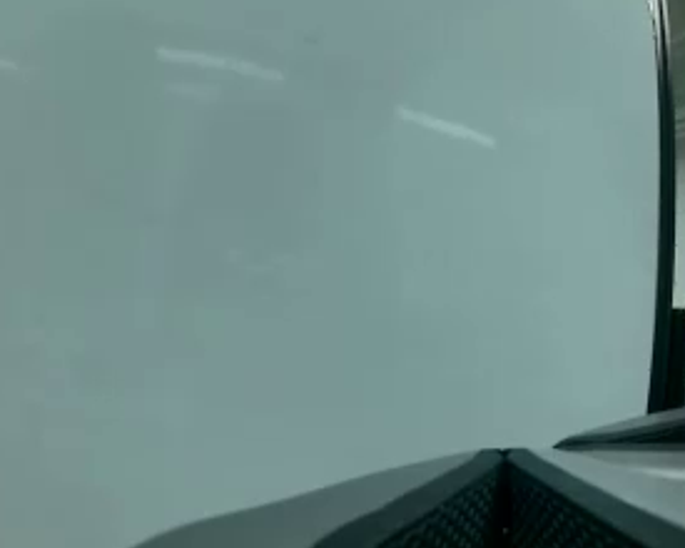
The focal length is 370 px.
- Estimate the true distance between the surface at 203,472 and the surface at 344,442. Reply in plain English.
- About 6.0 cm, straight-line.
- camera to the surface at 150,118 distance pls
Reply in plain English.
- The depth is 14.9 cm.
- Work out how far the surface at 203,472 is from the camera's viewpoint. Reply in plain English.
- Roughly 15.2 cm.
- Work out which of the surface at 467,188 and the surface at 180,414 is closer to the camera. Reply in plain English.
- the surface at 180,414
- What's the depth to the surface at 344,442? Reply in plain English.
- Around 16.4 cm.
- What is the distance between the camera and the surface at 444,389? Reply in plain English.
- I'd say 17.4 cm.
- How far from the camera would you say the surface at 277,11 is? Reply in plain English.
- Somewhere near 15.7 cm.
